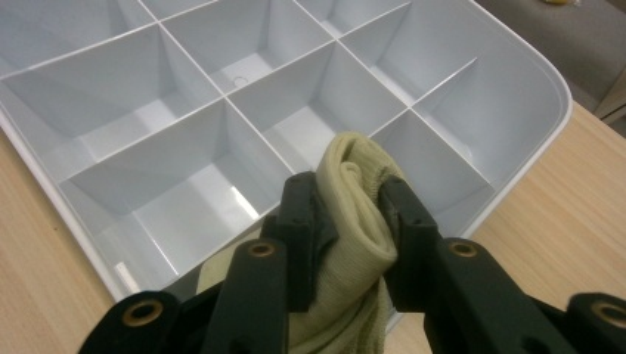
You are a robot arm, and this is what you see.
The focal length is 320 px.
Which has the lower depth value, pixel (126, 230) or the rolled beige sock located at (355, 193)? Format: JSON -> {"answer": "rolled beige sock located at (355, 193)"}
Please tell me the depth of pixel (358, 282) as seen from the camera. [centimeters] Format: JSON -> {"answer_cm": 7.6}
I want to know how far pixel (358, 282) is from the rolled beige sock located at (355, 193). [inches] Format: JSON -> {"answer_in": 0.9}
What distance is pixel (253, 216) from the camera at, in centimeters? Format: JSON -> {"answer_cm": 19.3}
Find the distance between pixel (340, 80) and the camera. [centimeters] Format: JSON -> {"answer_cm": 20.8}
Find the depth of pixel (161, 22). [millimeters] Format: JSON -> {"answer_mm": 176}
